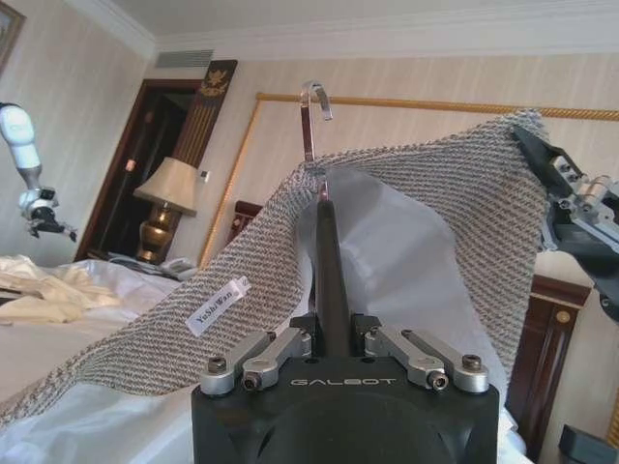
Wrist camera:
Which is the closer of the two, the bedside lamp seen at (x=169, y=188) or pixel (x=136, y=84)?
The bedside lamp seen at (x=169, y=188)
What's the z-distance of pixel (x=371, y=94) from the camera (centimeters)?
Approximately 232.0 cm
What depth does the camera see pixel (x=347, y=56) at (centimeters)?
Approximately 247.2 cm
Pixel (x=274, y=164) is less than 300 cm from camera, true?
Yes
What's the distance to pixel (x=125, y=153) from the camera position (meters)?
Approximately 3.517 m
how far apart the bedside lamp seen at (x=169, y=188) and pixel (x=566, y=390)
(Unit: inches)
Approximately 94.3 in
